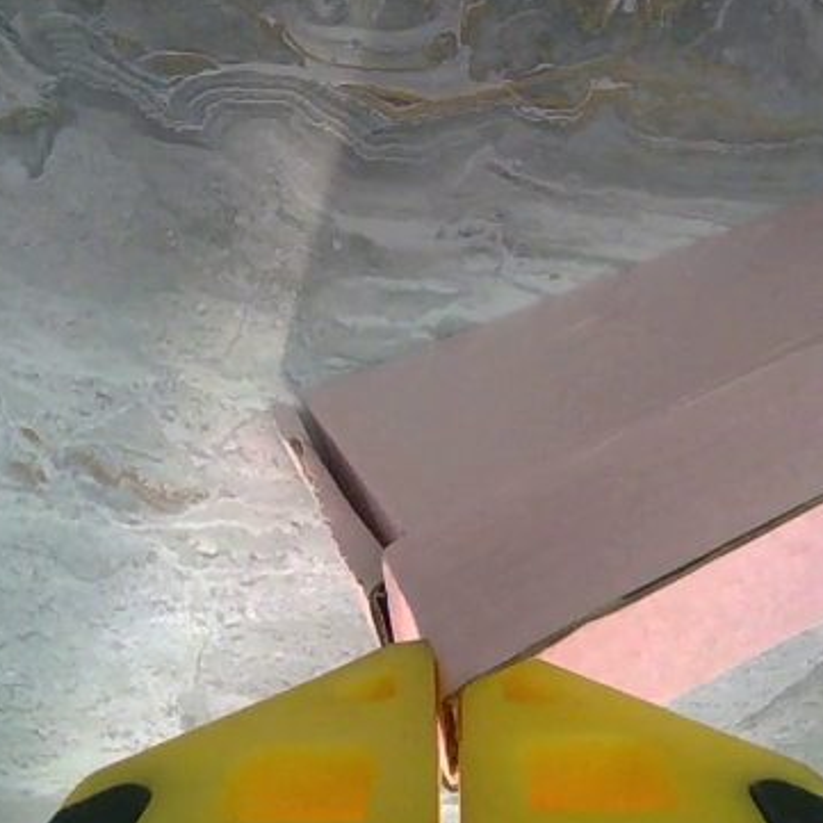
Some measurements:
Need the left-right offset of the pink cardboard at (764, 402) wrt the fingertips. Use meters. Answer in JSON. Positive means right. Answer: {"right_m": 0.046}
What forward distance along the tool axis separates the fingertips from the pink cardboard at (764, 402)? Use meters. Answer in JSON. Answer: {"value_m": 0.046}
